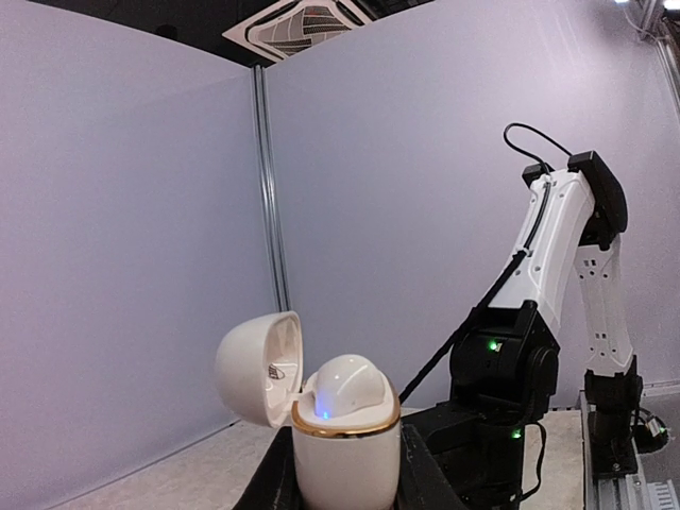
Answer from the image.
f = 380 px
**For this image, determine the depth of the spot at pixel column 191, row 112.**
It's roughly 809 mm from the lens.

**What margin of depth does the spot at pixel column 329, row 132 have over the spot at pixel column 597, row 258?**
Roughly 546 mm farther from the camera.

**Tell me the distance from the camera to the spot at pixel column 435, row 397.**
832 mm, roughly.

